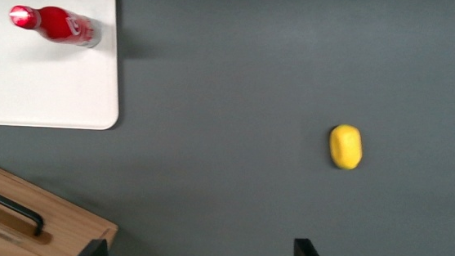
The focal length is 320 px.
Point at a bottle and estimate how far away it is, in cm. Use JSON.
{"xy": [56, 24], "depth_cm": 44.1}
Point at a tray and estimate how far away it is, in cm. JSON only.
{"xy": [25, 87], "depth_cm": 59.3}
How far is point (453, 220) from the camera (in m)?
0.608
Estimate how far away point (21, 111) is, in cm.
60.3
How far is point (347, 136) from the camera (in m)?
0.543
